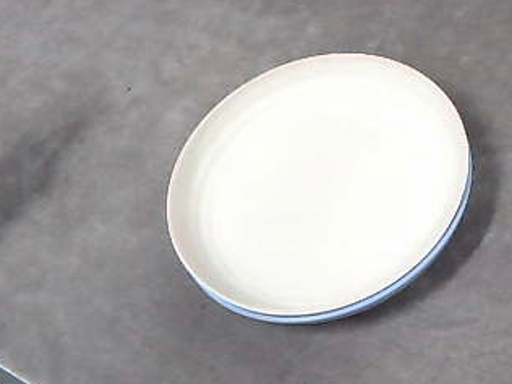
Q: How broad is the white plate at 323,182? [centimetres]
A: Around 20.2 cm across.
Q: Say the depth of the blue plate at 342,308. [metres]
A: Roughly 0.429 m from the viewpoint.
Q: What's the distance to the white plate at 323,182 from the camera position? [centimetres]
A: I'd say 50.1 cm.
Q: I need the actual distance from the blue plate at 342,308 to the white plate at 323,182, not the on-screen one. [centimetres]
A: Best guess: 11.3 cm.
